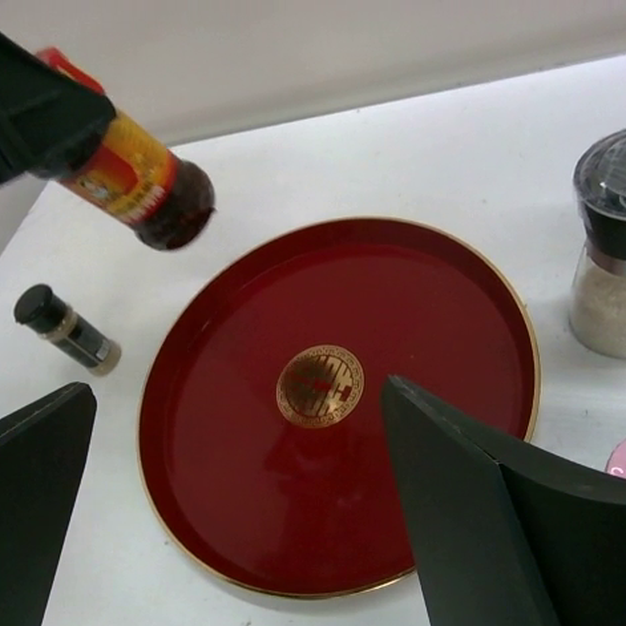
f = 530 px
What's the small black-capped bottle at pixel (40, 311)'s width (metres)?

Approximately 0.034 m.

